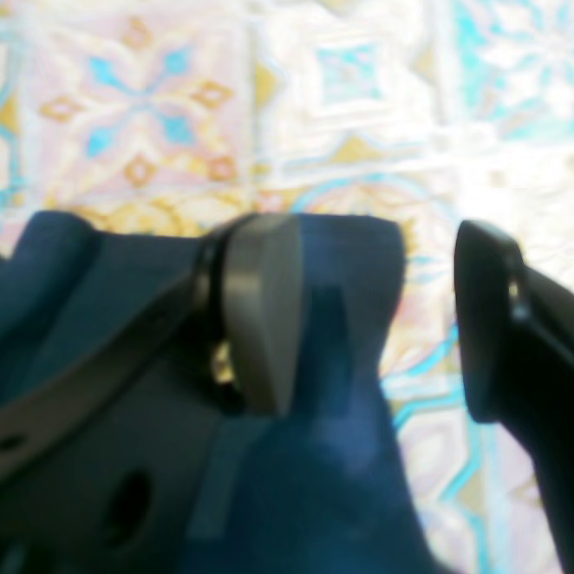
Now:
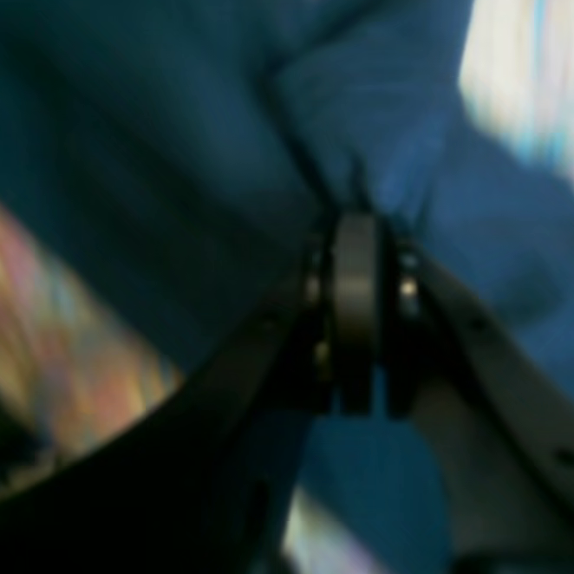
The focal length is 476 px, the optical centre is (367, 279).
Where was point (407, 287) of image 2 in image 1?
moved
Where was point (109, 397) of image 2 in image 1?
out of view
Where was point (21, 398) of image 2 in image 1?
out of view
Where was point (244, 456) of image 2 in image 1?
on the gripper
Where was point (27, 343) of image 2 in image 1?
out of view
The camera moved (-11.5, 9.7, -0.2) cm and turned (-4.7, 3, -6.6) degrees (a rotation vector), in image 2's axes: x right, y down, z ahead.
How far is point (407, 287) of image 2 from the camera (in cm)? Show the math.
In image 1: it moved, so can't triangulate
Estimated depth: about 9.4 cm
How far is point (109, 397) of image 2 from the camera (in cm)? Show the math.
In image 1: out of view, so can't triangulate
Estimated depth: about 17.4 cm
